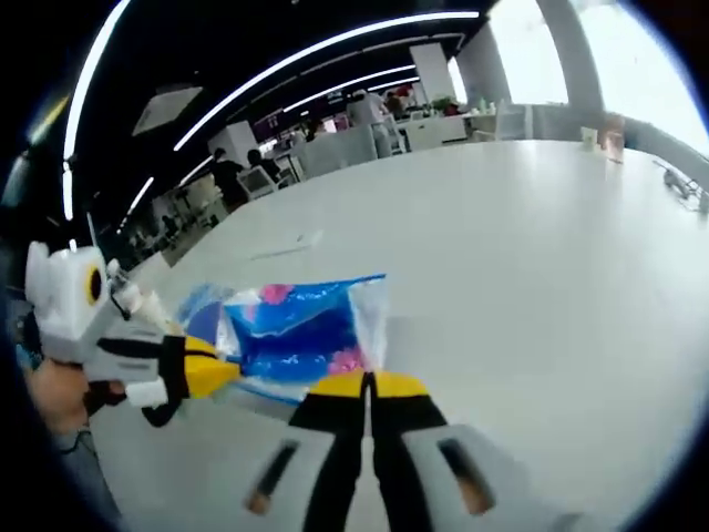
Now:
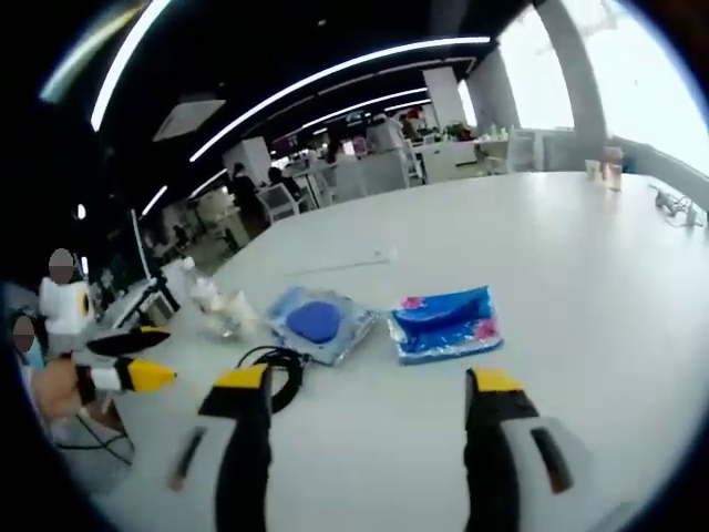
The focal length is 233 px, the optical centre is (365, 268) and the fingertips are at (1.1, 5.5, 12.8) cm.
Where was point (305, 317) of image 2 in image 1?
[204, 319]
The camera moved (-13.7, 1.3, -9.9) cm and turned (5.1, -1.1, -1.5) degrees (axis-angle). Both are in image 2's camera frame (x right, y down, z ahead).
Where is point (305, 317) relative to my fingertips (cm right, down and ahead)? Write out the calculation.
In image 1: (204, 319)
Lens distortion: too large to triangulate
Depth by eye ~ 37.0 cm
Right of the camera ~ -9.9 cm
Down from the camera ~ 8.0 cm
From the fingertips = (right, down, depth) - fingertips = (-9.9, 8.0, 37.0) - (1.1, 5.5, 12.8) = (-11.0, 2.5, 24.2) cm
Between the fingers? no
